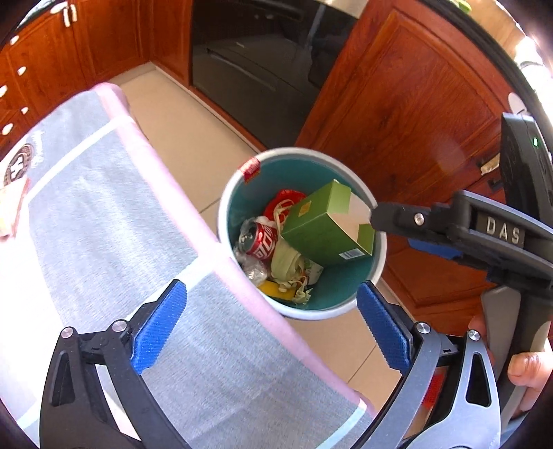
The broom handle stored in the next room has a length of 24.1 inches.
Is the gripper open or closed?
Open
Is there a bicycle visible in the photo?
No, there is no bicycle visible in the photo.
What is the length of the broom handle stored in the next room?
24.1 inches
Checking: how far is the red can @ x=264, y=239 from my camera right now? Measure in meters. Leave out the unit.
0.331
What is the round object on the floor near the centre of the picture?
A trash bin
